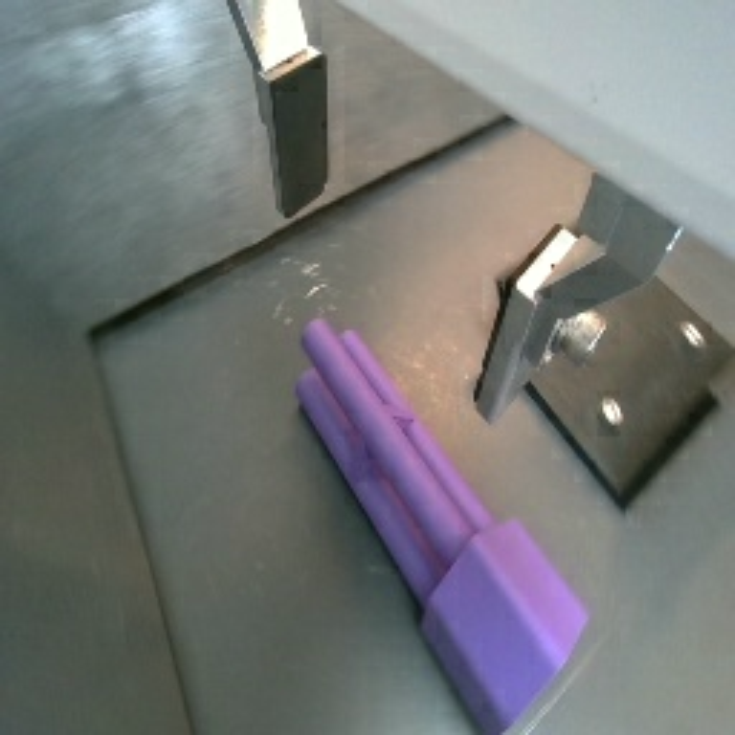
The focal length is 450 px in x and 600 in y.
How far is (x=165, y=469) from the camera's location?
0.231 m

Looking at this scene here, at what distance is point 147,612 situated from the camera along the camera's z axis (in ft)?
0.614

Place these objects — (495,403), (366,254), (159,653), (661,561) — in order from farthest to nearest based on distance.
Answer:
(366,254), (661,561), (159,653), (495,403)

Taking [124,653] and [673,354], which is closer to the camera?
[124,653]

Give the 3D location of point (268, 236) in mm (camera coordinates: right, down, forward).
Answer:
(-60, -67, 299)

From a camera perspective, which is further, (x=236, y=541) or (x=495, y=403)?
(x=236, y=541)

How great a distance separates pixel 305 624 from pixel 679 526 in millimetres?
187

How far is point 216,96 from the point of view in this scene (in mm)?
282

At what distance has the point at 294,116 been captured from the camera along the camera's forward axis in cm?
14.4

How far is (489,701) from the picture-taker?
0.155 metres

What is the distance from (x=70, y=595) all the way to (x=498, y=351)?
0.168m

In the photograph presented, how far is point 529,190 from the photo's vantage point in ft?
1.129

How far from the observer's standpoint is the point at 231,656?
192 millimetres

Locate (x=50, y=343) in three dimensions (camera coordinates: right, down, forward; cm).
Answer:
(-16.2, -1.1, 23.3)

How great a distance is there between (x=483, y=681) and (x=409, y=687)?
0.044 metres

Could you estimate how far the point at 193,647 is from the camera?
19.3 cm

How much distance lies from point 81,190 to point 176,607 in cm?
18.3

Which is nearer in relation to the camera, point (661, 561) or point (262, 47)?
point (262, 47)

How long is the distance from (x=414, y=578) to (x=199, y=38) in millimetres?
267

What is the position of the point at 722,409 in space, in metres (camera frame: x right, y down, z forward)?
(0.206, 0.016, 0.252)

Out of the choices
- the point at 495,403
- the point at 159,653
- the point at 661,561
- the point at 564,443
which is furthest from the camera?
the point at 564,443

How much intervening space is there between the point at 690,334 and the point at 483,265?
125 millimetres

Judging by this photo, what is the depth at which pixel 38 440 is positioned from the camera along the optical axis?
195 millimetres
